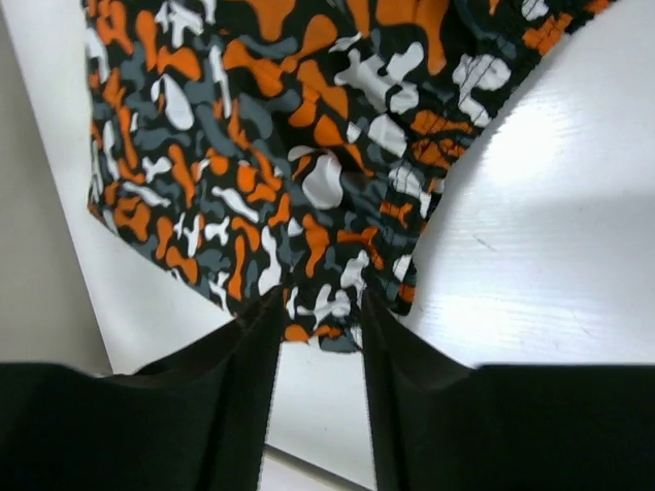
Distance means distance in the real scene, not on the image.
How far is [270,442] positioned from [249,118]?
0.379m

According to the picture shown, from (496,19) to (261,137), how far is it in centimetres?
20.2

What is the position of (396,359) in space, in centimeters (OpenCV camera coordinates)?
(1.4, 2.3, 8.0)

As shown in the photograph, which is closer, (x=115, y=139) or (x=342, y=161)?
(x=342, y=161)

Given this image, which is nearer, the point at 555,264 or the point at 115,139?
the point at 555,264

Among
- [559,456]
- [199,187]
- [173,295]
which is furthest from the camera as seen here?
[173,295]

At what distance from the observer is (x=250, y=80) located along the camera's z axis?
342 mm

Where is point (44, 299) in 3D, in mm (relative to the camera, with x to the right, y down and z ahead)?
(-523, 100, 737)

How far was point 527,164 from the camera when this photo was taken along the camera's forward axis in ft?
0.736

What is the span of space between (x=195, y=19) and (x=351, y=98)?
0.638 feet

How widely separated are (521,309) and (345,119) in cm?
17.9

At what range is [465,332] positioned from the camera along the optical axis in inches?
10.96

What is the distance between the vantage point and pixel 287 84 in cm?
32.2

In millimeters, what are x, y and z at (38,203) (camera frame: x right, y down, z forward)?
(-530, -77, 730)

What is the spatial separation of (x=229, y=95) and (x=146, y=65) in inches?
5.95

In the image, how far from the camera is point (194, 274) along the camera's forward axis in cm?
48.7

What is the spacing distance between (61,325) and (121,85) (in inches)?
20.12

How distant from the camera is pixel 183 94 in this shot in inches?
16.16

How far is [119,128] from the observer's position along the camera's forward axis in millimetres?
510

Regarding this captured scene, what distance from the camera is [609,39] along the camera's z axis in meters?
0.186

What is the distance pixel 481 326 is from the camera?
0.270 metres

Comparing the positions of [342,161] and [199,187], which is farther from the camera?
[199,187]

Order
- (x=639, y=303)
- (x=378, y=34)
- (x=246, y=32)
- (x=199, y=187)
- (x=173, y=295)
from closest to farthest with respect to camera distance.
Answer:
1. (x=639, y=303)
2. (x=378, y=34)
3. (x=246, y=32)
4. (x=199, y=187)
5. (x=173, y=295)
